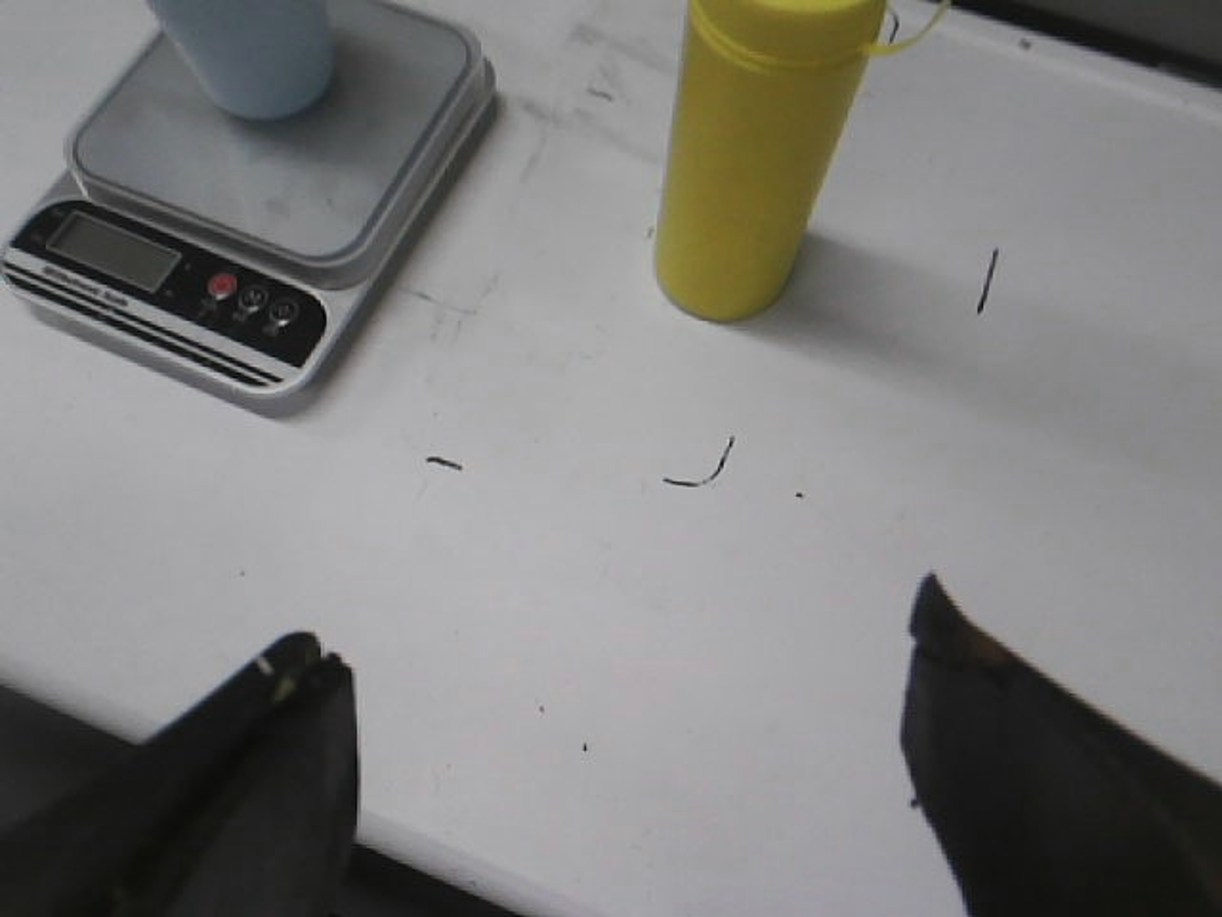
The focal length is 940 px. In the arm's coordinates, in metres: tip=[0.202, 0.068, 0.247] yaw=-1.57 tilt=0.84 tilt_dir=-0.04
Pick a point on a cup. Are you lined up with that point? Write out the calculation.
Cup: pixel (260, 56)
Where the gripper would land if lowered vertically: (597, 846)
Offset right in the picture ≈ -0.131 m
Offset up in the picture ≈ 0.278 m
Picture right, in the arm's axes = (cos(yaw), sin(yaw)) = (cos(-1.57), sin(-1.57)) = (0.001, -1.000)
Picture up, in the arm's axes = (-sin(yaw), cos(yaw)) = (1.000, 0.001)
Move = offset right × picture right + offset up × picture up = -0.131 × (0.001, -1.000) + 0.278 × (1.000, 0.001) = (0.278, 0.131) m
Goal = tip + move = (0.202, 0.068) + (0.278, 0.131) = (0.480, 0.199) m
Distance to move = √(0.278² + 0.131²) = 0.307 m
Lined up (within 0.02 m)? 0.307 ≥ 0.02, so no
